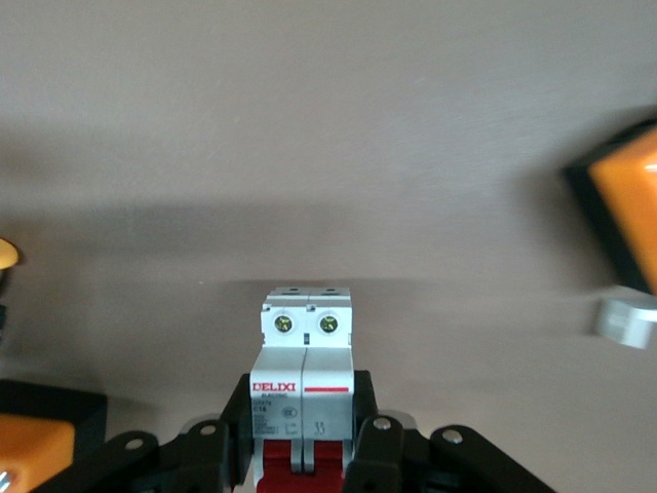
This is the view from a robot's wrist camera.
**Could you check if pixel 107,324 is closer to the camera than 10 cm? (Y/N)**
N

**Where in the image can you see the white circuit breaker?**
305,380

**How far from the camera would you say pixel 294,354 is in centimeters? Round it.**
~16 cm

